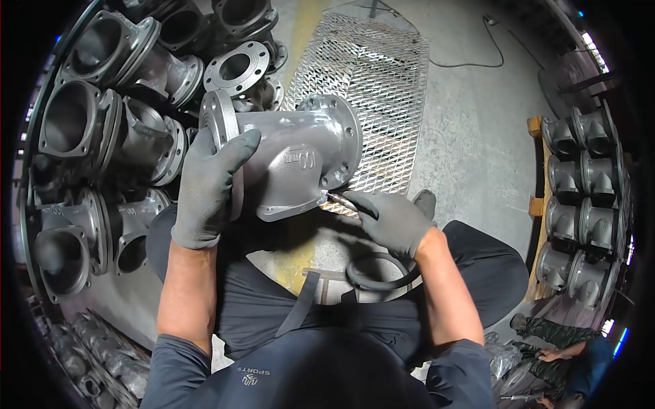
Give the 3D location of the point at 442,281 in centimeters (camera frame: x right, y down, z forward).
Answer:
(16.0, 10.1, 25.5)

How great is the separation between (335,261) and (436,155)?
0.568m

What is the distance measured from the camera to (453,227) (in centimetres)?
55.6

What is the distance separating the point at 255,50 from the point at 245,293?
2.105ft

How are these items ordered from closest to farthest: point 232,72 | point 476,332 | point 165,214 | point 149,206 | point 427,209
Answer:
point 476,332 → point 165,214 → point 149,206 → point 232,72 → point 427,209

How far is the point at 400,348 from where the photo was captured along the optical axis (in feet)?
1.093

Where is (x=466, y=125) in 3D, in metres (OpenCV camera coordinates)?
(0.602, -0.375, 0.722)

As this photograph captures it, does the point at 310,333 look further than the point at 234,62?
No

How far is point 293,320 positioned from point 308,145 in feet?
1.035

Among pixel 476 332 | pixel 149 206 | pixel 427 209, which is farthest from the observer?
pixel 427 209

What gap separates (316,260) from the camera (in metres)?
0.746

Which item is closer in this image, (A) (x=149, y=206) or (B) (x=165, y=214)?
(B) (x=165, y=214)

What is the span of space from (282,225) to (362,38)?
0.695 meters

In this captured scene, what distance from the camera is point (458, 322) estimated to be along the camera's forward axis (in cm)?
23.0

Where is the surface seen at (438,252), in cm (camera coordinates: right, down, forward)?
(15.5, 6.0, 26.5)

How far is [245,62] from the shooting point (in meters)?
0.469

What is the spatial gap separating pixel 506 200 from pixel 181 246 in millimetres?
1191

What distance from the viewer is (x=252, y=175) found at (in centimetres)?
29.1

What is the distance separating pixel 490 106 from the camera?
72.5 centimetres

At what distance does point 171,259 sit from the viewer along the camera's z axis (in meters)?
0.202

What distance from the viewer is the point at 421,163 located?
731 millimetres

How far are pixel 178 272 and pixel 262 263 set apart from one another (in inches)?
22.42

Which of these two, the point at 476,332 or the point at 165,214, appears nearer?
the point at 476,332
